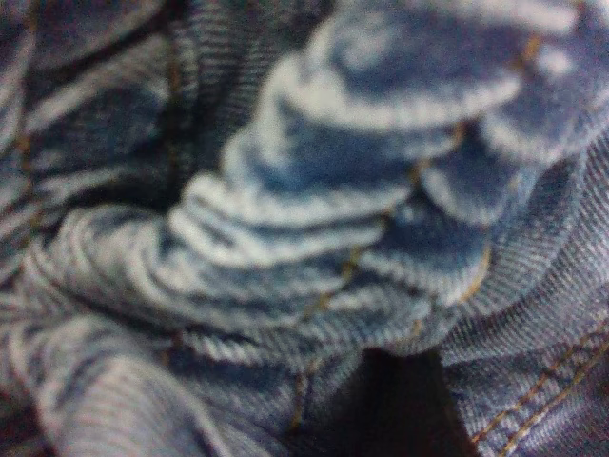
Operator: Looking at this photo, what's the depth of pixel (458,352)? A rough figure will do. Say it as you would aloud.
Robot: eleven centimetres
